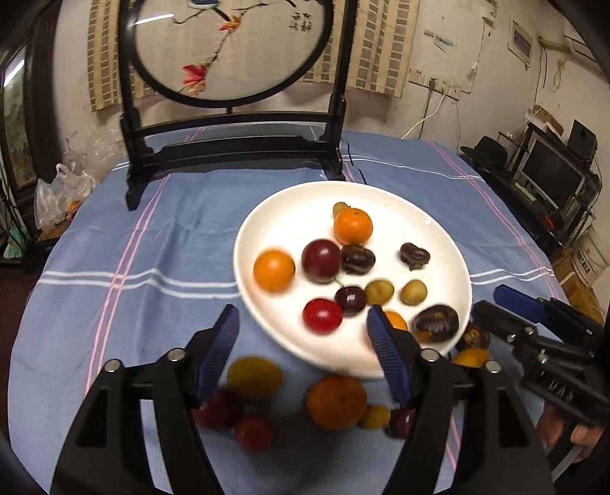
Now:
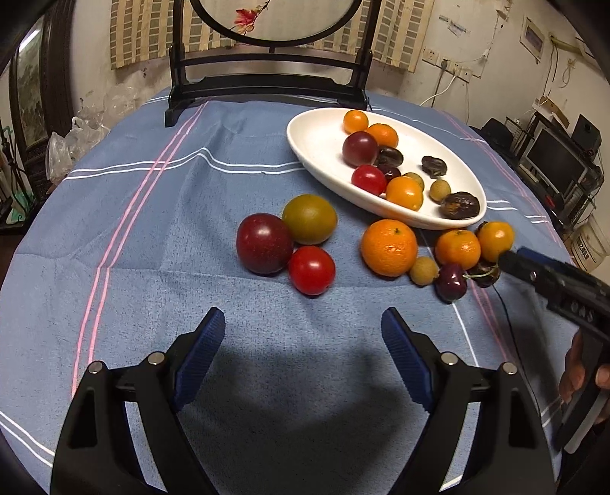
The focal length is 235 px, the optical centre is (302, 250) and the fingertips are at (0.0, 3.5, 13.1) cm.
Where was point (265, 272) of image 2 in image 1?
[216, 429]
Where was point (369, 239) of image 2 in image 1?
[315, 402]
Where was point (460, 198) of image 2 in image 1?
[433, 324]
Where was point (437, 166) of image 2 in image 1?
[417, 259]
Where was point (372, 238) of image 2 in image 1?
[317, 402]
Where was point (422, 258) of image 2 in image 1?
[375, 407]
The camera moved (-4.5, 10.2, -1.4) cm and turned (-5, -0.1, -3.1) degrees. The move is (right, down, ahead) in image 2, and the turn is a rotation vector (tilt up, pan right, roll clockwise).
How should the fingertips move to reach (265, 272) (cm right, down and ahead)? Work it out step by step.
Match in image 1: (216, 429)
Lens distortion: too large to triangulate
Depth ≈ 14.8 cm
Right of the camera = (x − centre x) × depth ÷ focal length = (265 − 302) × 14.8 ÷ 235 = -2.3 cm
Down from the camera = (y − centre y) × depth ÷ focal length = (272 − 250) × 14.8 ÷ 235 = 1.4 cm
Offset = (right, down, depth) − fingertips = (-2.3, 1.4, 14.8) − (0.0, 3.5, 13.1) = (-2.3, -2.1, 1.7) cm
Would closing now pinch that exact spot? no
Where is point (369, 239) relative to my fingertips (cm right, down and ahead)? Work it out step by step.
Match in image 1: (315, 402)
Lens distortion: too large to triangulate
Depth ≈ 15.9 cm
Right of the camera ≈ 4.7 cm
Down from the camera ≈ -0.7 cm
Offset = (right, down, depth) − fingertips = (4.7, -0.7, 15.9) − (0.0, 3.5, 13.1) = (4.7, -4.2, 2.8) cm
Would closing now pinch that exact spot? no
